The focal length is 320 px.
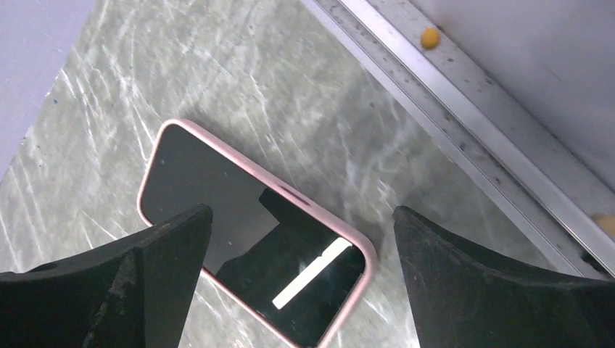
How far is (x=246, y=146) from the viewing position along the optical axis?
0.18 metres

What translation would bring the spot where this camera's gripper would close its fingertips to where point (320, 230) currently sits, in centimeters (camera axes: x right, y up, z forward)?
(1.0, -1.0, 1.0)

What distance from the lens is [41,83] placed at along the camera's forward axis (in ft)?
0.81

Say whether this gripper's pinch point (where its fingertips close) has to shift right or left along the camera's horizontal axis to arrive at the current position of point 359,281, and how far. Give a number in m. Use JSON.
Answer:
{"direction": "right", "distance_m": 0.028}

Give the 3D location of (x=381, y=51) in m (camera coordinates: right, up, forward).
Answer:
(0.033, 0.058, 0.151)

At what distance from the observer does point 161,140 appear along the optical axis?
7.67 inches

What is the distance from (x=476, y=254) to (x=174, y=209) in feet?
0.56

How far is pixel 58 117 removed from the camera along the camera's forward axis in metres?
0.25

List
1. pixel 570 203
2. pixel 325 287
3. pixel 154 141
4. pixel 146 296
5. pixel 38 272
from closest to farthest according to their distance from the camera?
pixel 38 272 → pixel 146 296 → pixel 570 203 → pixel 325 287 → pixel 154 141

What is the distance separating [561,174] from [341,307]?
11.4cm

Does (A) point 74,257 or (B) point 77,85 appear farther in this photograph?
(B) point 77,85

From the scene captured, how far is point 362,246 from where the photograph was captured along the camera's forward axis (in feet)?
0.49

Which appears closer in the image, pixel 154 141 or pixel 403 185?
pixel 403 185

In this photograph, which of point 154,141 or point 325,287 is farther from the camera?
point 154,141

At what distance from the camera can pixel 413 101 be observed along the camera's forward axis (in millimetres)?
148

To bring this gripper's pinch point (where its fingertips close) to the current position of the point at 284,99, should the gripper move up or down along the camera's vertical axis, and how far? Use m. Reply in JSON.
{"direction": "up", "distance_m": 0.059}

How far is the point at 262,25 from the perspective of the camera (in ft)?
0.57

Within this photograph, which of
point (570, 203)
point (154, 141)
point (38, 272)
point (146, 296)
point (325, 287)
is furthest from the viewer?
point (154, 141)

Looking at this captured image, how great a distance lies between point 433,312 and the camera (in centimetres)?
9.9

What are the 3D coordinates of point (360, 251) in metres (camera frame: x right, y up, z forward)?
(0.023, -0.038, 0.151)

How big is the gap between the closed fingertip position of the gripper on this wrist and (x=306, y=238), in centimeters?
2.1

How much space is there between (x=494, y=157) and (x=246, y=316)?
6.47 inches

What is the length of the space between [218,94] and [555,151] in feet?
0.56

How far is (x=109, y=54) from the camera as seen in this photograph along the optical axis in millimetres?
223

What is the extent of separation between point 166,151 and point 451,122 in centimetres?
16.2

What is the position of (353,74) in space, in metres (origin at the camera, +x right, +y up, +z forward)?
(0.020, 0.049, 0.156)
